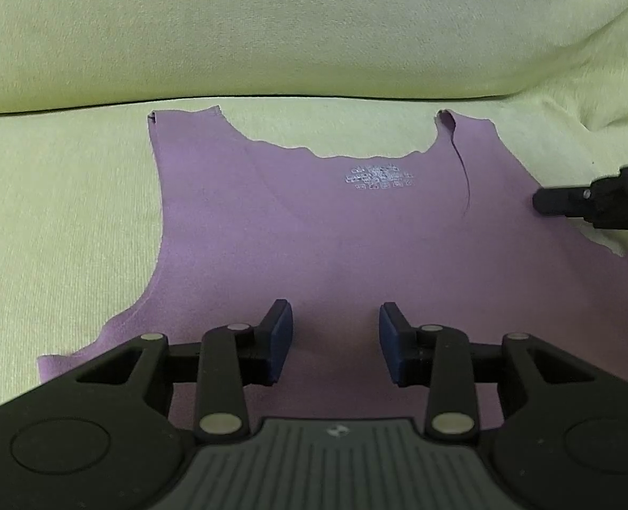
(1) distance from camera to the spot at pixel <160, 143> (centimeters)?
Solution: approximately 23.2 centimeters
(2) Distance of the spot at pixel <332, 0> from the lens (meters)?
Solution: approximately 0.229 meters
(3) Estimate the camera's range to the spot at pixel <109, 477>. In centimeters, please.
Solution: approximately 4.8 centimeters
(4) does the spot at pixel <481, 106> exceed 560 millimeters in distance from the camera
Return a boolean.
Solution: false
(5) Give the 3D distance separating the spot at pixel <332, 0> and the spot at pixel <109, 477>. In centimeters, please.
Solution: approximately 27.9 centimeters
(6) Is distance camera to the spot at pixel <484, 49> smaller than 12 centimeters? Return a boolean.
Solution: false
